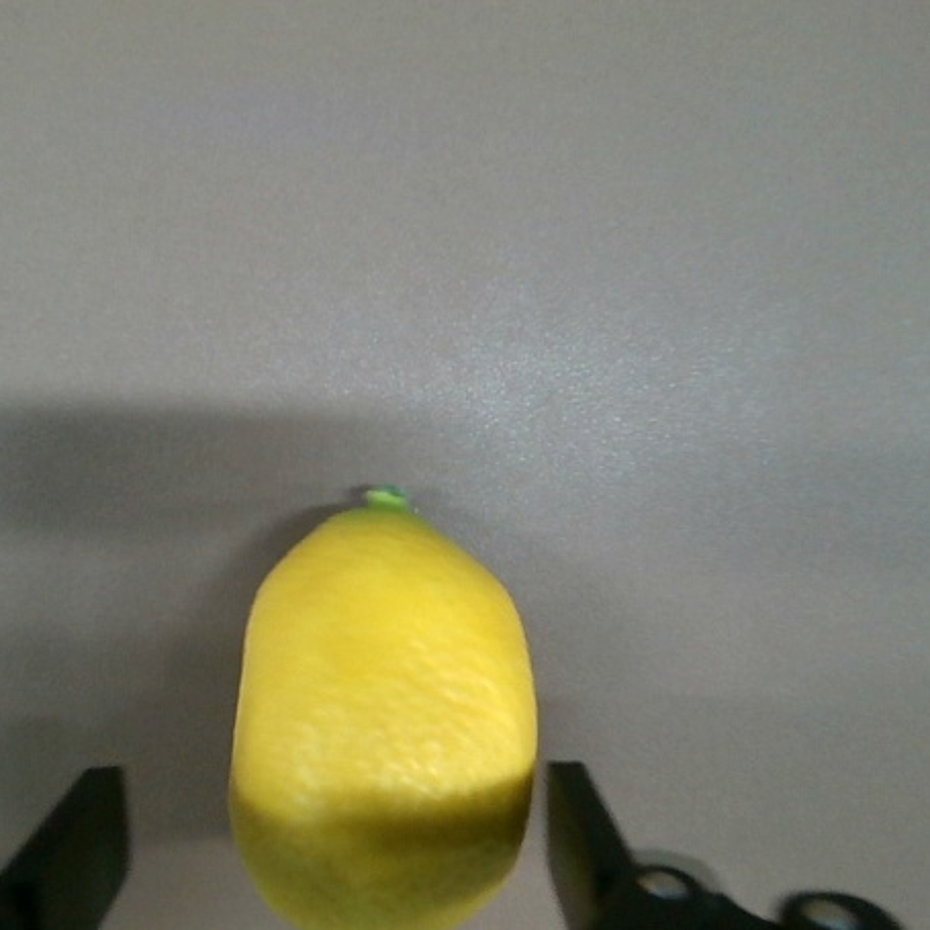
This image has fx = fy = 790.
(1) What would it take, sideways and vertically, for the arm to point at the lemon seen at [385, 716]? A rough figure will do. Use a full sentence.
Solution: The end effector points straight at the lemon seen at [385, 716] after shifting 1cm right and 3cm up.
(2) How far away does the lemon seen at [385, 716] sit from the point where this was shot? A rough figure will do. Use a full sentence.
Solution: The camera depth at the lemon seen at [385, 716] is 13cm.
